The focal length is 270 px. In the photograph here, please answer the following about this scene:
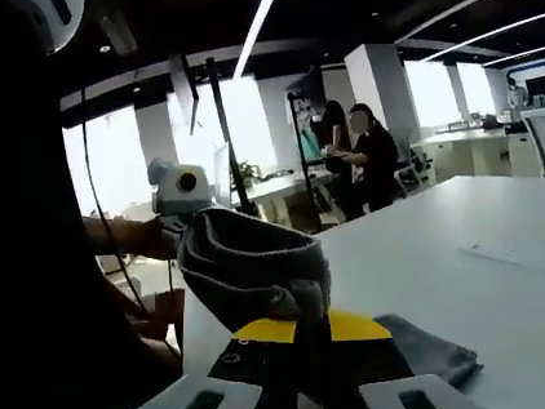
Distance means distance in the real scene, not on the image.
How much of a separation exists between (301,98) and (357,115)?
0.52m

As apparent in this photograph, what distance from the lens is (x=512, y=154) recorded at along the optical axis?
185.0 cm

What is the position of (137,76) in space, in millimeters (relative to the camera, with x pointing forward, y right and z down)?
(3439, -2084, -1862)

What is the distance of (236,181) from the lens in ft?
3.52

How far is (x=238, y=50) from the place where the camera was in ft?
12.28

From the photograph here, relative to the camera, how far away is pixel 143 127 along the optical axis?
4.22m

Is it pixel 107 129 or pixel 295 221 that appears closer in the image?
pixel 295 221

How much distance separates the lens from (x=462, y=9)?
8.900 ft

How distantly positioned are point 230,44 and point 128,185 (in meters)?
2.78

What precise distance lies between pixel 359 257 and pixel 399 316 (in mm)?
281

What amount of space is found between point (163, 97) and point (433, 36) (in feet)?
17.01

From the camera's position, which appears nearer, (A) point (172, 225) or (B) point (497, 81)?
(A) point (172, 225)

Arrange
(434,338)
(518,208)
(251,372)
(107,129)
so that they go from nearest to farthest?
1. (251,372)
2. (434,338)
3. (518,208)
4. (107,129)

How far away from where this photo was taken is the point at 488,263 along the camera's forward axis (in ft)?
1.24

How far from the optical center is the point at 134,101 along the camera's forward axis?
13.528ft

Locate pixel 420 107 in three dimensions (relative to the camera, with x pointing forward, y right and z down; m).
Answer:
(4.473, 2.808, -1.857)

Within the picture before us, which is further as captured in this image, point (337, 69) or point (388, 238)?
point (337, 69)

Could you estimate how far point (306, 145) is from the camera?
2053 millimetres

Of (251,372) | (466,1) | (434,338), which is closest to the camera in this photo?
(251,372)

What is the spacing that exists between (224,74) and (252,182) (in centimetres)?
239.1

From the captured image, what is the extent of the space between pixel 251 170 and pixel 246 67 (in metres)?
2.43

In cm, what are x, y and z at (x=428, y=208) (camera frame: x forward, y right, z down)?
(78.2, 49.8, 1.7)

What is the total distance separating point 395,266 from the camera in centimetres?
51.6
